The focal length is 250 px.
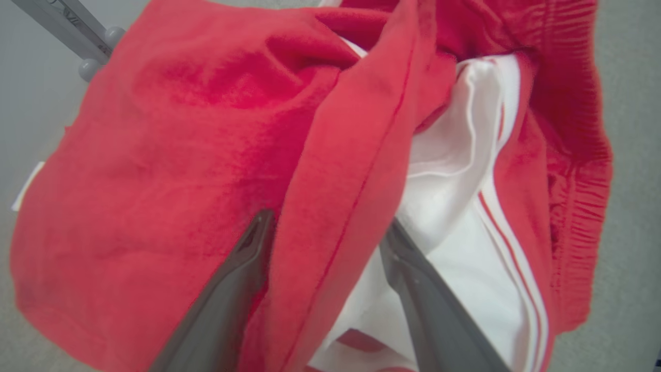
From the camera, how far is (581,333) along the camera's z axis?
0.479ft

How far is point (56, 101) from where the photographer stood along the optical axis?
41.1cm

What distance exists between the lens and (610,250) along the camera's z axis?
0.529 feet

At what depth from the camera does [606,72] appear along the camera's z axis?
20.0 cm

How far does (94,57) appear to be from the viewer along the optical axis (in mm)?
432

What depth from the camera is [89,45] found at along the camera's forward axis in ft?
1.362

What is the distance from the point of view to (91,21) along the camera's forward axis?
405 millimetres

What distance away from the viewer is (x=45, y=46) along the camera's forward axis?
0.362 meters

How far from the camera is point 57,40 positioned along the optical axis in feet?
1.218
